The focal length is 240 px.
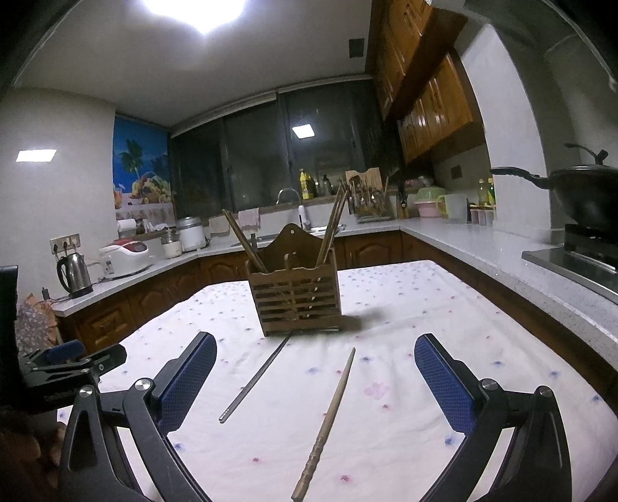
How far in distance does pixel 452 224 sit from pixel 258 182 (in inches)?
68.55

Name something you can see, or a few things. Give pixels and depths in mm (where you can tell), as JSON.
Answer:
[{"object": "slatted wooden utensil holder", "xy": [296, 295], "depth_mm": 384}, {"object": "wok", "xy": [579, 193]}, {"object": "metal chopstick", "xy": [256, 378], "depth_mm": 286}, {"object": "wooden chopstick", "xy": [328, 421], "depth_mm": 202}]

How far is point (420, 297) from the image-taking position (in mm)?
447

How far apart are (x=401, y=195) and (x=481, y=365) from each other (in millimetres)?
1635

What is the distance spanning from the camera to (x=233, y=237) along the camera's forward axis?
209.7 centimetres

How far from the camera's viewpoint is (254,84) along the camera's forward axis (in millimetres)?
1717

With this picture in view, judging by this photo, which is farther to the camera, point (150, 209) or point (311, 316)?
point (150, 209)

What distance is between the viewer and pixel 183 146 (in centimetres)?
213.9

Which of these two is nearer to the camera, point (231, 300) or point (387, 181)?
point (231, 300)

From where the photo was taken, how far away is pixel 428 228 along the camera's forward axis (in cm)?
107.6

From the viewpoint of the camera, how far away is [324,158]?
2.01 metres

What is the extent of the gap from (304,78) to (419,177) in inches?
56.29

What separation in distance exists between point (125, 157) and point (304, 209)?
1.77 metres

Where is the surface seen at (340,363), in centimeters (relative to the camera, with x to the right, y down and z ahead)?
(3.5, 13.1, 30.0)

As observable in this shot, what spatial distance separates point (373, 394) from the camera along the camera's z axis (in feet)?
0.75

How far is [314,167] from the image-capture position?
2.04m

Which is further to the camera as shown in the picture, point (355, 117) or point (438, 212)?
point (355, 117)

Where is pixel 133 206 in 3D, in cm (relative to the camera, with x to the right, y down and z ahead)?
(-162.5, -52.4, 163.0)
